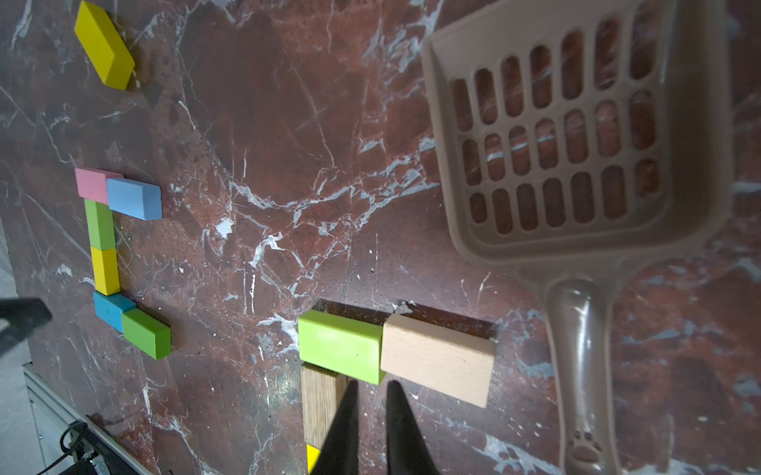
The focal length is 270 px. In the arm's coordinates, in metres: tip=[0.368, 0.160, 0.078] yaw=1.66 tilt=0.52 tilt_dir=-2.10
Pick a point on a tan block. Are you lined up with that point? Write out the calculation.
Tan block: at (437, 357)
Going straight down, the gripper lands at: (424, 310)
Error right in the image ≈ 0.011 m
Error up in the image ≈ -0.017 m
Image right, in the arm's axes = (cos(yaw), sin(yaw)) = (cos(1.66), sin(1.66)) = (-0.089, 0.996)
Image up, in the arm's axes = (-sin(yaw), cos(yaw)) = (-0.996, -0.089)
Move = error right × image right + error up × image up = 0.011 × (-0.089, 0.996) + (-0.017) × (-0.996, -0.089) = (0.016, 0.012) m
Goal = tip + move = (0.368, 0.160) + (0.016, 0.012) = (0.384, 0.172) m
Length of the move = √(0.016² + 0.012²) = 0.02000 m
Lined up (within 0.02 m)? 0.02000 ≥ 0.02, so no
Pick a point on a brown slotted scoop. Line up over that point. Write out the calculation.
Brown slotted scoop: at (580, 94)
Going straight down, the gripper lands at: (424, 310)
Error right in the image ≈ 0.062 m
Error up in the image ≈ 0.103 m
Image right, in the arm's axes = (cos(yaw), sin(yaw)) = (cos(1.66), sin(1.66)) = (-0.089, 0.996)
Image up, in the arm's axes = (-sin(yaw), cos(yaw)) = (-0.996, -0.089)
Move = error right × image right + error up × image up = 0.062 × (-0.089, 0.996) + 0.103 × (-0.996, -0.089) = (-0.108, 0.053) m
Goal = tip + move = (0.368, 0.160) + (-0.108, 0.053) = (0.260, 0.213) m
Length of the move = √((-0.108)² + 0.053²) = 0.120 m
Lined up before moving (within 0.02 m)? 0.120 ≥ 0.02, so no
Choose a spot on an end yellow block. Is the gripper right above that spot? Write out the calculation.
End yellow block: at (112, 60)
Going straight down, the gripper lands at: (424, 310)
Error right in the image ≈ -0.265 m
Error up in the image ≈ 0.165 m
Image right, in the arm's axes = (cos(yaw), sin(yaw)) = (cos(1.66), sin(1.66)) = (-0.089, 0.996)
Image up, in the arm's axes = (-sin(yaw), cos(yaw)) = (-0.996, -0.089)
Move = error right × image right + error up × image up = -0.265 × (-0.089, 0.996) + 0.165 × (-0.996, -0.089) = (-0.141, -0.279) m
Goal = tip + move = (0.368, 0.160) + (-0.141, -0.279) = (0.227, -0.119) m
Length of the move = √((-0.141)² + (-0.279)²) = 0.313 m
Lined up (within 0.02 m)? 0.313 ≥ 0.02, so no
